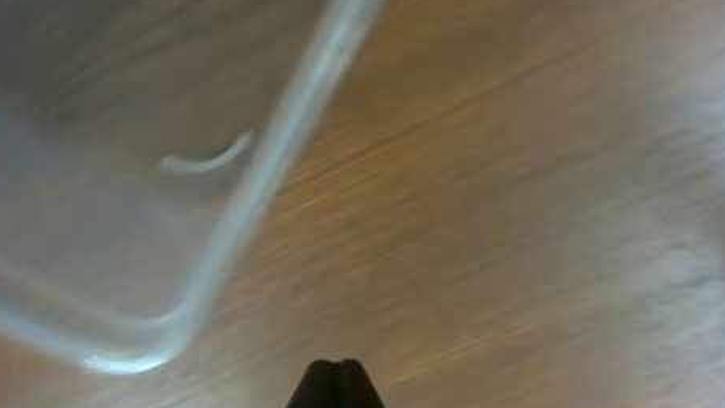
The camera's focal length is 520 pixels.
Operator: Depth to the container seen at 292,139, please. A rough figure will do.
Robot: 211 mm
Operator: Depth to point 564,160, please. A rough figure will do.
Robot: 212 mm
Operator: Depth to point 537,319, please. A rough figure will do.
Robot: 232 mm
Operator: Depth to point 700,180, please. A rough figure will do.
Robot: 213 mm
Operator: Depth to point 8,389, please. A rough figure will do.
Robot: 246 mm
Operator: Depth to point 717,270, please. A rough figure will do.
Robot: 224 mm
